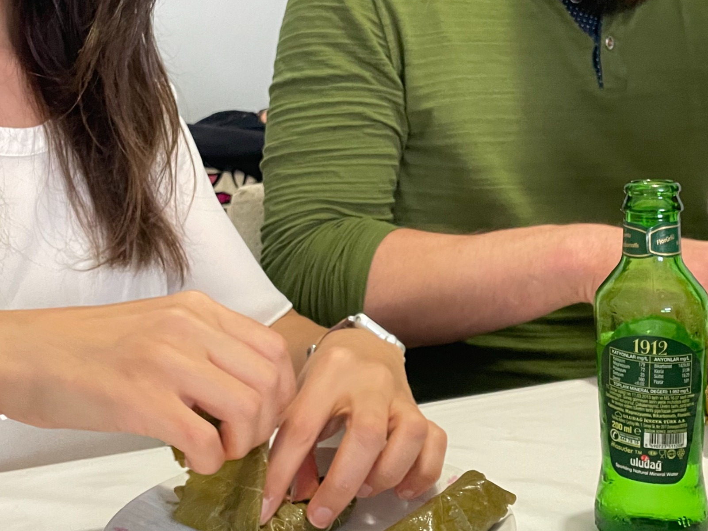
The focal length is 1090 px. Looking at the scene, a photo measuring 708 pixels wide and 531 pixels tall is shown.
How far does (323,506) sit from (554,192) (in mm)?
864

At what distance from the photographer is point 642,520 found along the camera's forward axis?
75 cm

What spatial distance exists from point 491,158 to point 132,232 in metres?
0.51

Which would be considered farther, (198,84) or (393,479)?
(198,84)

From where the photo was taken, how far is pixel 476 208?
1491mm

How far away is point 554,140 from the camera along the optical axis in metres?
1.50

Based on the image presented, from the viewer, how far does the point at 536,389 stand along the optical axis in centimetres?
110

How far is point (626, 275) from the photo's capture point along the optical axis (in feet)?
2.42

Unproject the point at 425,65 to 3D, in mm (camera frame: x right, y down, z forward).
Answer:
(96, -270, 1450)

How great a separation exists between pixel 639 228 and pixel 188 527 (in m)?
0.38

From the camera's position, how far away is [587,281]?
114 cm

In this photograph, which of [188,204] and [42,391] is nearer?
[42,391]

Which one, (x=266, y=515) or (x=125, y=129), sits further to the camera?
(x=125, y=129)

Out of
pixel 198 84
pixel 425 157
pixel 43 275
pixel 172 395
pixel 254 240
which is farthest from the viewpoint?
pixel 198 84

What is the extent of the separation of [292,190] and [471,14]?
1.17 feet

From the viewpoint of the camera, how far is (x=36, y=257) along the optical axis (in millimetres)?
1217

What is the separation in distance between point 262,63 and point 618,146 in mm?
1586

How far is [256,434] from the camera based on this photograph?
29.1 inches

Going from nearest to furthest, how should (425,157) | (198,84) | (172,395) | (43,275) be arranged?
(172,395) → (43,275) → (425,157) → (198,84)

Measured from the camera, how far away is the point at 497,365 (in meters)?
1.50

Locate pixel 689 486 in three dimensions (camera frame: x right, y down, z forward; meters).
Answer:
(0.23, 0.15, 0.74)

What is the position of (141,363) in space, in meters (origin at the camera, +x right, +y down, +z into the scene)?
(-0.14, 0.06, 0.73)

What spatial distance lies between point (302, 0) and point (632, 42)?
1.58ft
